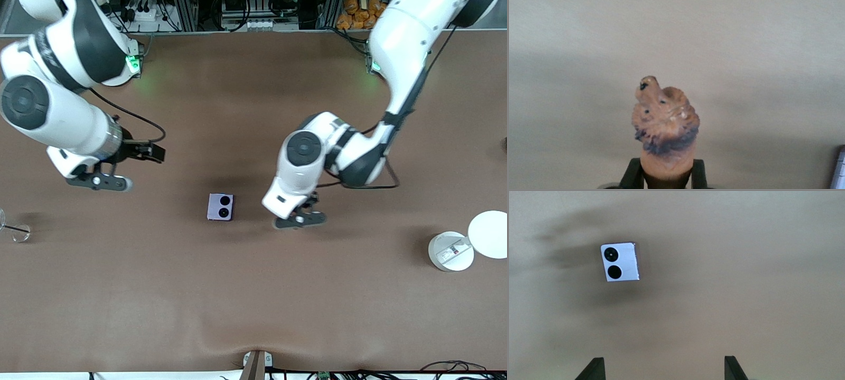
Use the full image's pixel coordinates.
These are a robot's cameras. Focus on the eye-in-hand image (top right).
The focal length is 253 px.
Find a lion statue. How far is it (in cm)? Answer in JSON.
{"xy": [665, 119], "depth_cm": 11.6}
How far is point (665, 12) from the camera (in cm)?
25.7
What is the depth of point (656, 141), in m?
0.116
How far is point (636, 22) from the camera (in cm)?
25.9
